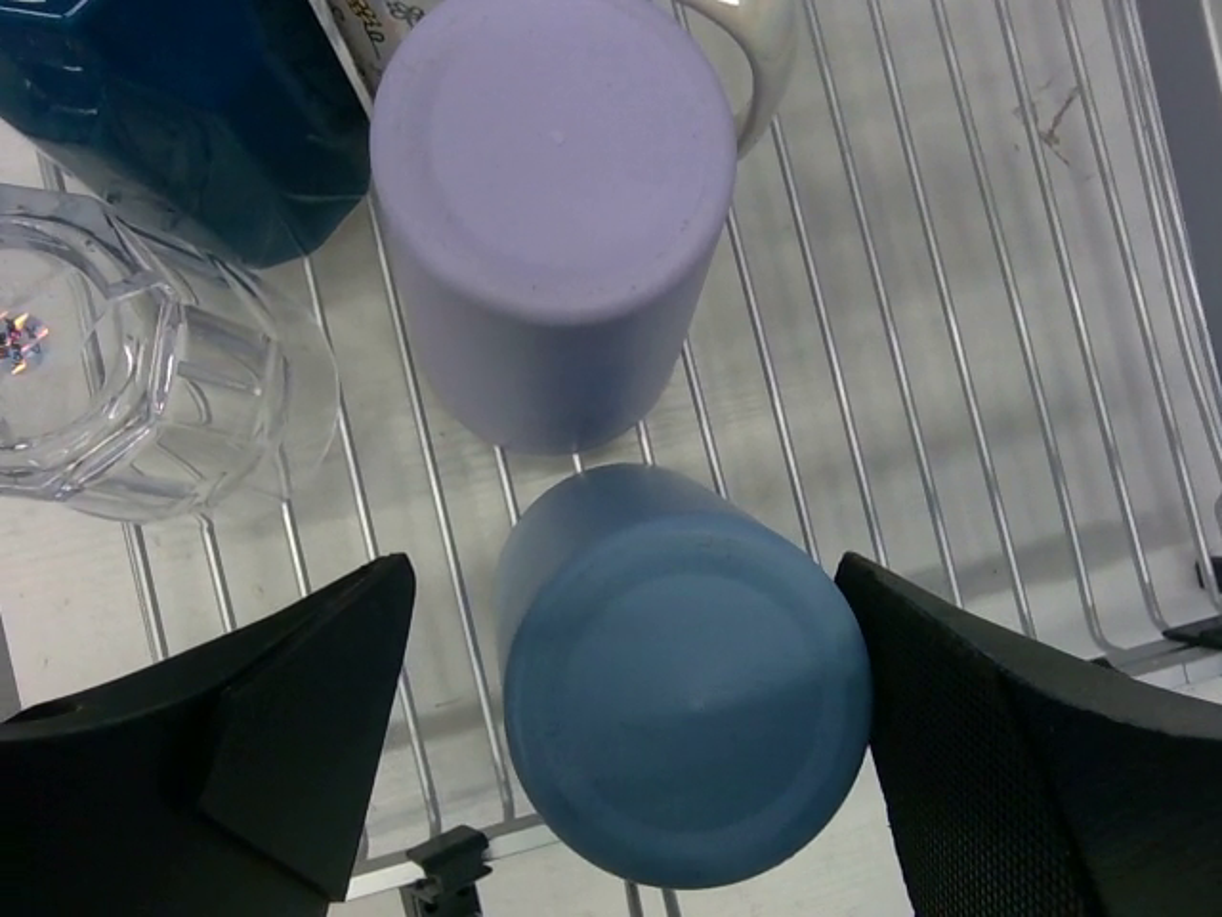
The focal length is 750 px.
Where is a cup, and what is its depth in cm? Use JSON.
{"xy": [684, 667], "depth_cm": 11.1}
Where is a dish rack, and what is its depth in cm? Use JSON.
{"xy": [948, 371], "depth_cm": 30.7}
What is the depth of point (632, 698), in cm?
11.0
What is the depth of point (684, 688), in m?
0.111
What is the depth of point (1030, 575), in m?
0.307
